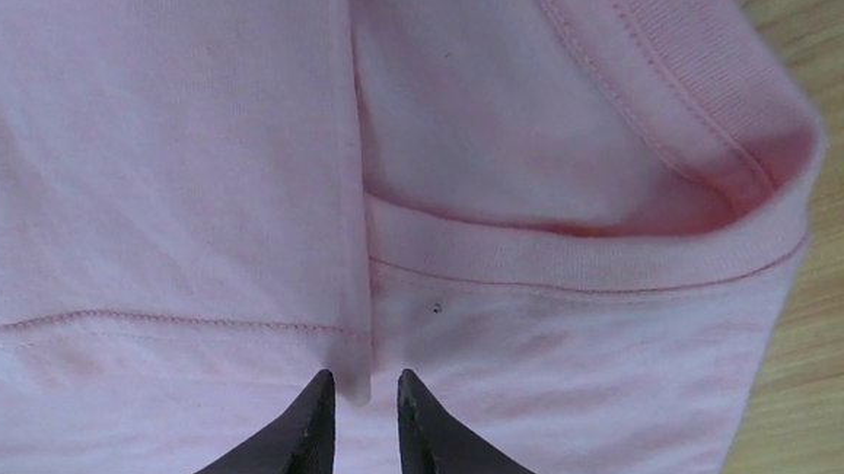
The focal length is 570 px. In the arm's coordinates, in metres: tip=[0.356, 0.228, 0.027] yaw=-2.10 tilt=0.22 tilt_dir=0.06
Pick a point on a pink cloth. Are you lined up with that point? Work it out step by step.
Pink cloth: at (204, 183)
Spot straight below the gripper: (369, 371)
Offset right in the picture ≈ -0.037 m
Offset up in the picture ≈ 0.053 m
Picture right, in the arm's axes = (cos(yaw), sin(yaw)) = (cos(-2.10), sin(-2.10)) = (-0.505, -0.863)
Picture up, in the arm's axes = (-sin(yaw), cos(yaw)) = (0.863, -0.505)
Move = offset right × picture right + offset up × picture up = -0.037 × (-0.505, -0.863) + 0.053 × (0.863, -0.505) = (0.064, 0.005) m
Goal = tip + move = (0.356, 0.228) + (0.064, 0.005) = (0.420, 0.233) m
Distance to move = √(0.064² + 0.005²) = 0.064 m
Lined up (within 0.02 m)? 0.064 ≥ 0.02, so no
